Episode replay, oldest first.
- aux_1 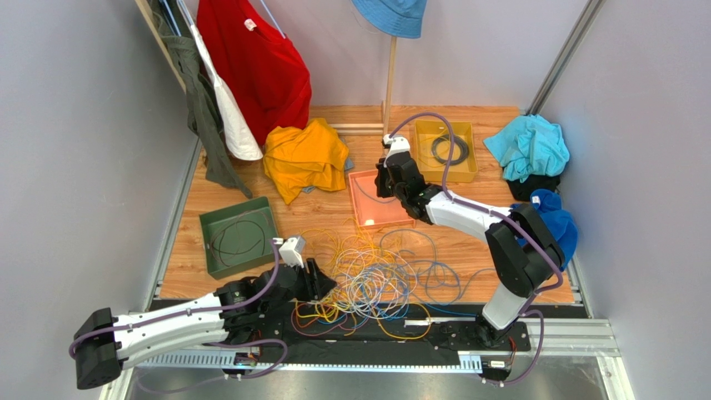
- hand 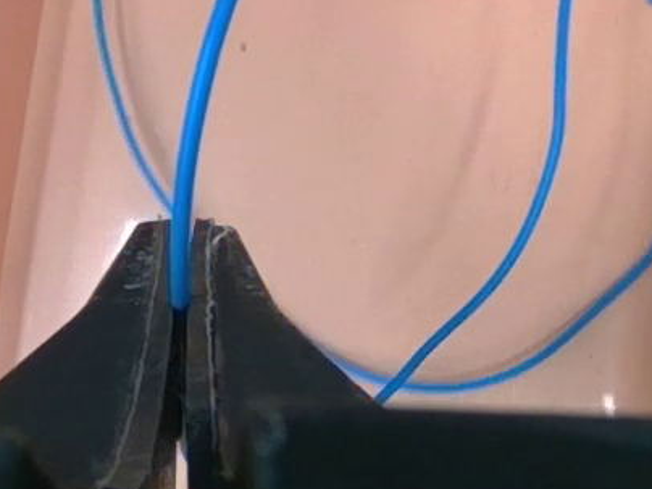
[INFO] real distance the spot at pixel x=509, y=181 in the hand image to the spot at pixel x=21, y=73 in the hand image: 0.116 meters
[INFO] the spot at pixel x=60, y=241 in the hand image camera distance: 0.248 meters
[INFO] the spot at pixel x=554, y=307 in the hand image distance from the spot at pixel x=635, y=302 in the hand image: 0.017 meters
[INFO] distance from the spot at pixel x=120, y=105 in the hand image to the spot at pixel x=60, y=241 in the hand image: 0.036 meters
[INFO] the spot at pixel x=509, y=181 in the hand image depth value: 0.240 meters
